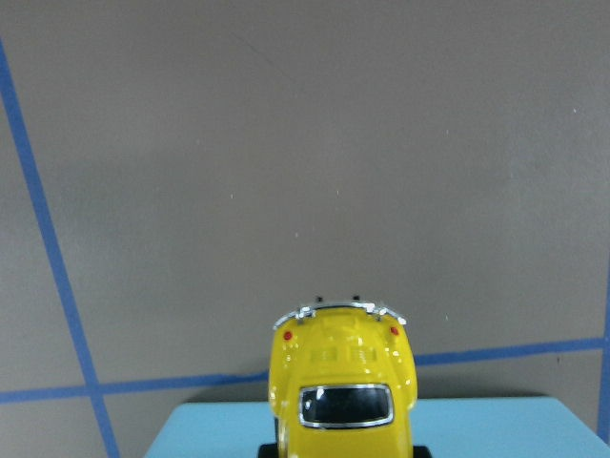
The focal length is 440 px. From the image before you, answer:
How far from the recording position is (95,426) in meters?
0.362

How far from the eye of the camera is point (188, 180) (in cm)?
30.6

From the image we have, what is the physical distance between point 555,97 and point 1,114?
0.371 m

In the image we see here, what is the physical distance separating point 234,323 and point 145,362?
3.14 inches

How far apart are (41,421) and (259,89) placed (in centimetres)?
32.2

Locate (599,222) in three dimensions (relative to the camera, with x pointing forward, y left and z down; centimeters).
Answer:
(31.1, -20.9, -0.3)

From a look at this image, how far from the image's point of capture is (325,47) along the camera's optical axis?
0.285 m

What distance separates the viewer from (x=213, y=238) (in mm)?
317

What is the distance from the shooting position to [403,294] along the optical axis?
0.326 m

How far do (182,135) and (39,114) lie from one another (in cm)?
9.7

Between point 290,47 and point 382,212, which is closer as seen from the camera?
point 290,47

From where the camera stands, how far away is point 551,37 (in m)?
0.281

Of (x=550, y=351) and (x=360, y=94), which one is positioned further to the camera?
(x=550, y=351)

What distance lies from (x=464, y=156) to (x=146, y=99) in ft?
0.716

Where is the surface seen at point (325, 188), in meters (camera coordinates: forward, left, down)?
(0.308, -0.014, -0.027)

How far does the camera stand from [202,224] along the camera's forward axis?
1.032 ft

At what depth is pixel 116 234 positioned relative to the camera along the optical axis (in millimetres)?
318

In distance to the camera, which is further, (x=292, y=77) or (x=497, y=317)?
(x=497, y=317)

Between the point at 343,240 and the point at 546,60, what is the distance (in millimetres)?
178

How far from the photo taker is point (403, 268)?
0.322m

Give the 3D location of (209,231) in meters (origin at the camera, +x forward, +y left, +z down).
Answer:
(0.316, 0.069, 0.003)
